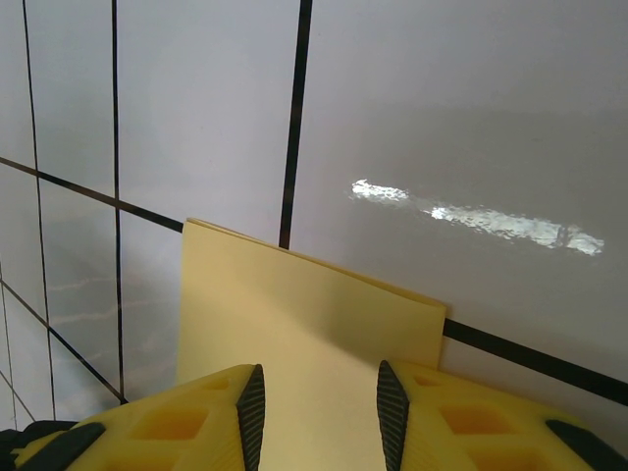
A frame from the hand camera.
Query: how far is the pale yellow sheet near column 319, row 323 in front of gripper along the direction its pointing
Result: 16 mm
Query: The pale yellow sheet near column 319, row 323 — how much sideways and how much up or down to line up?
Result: 1 mm left, 5 mm up
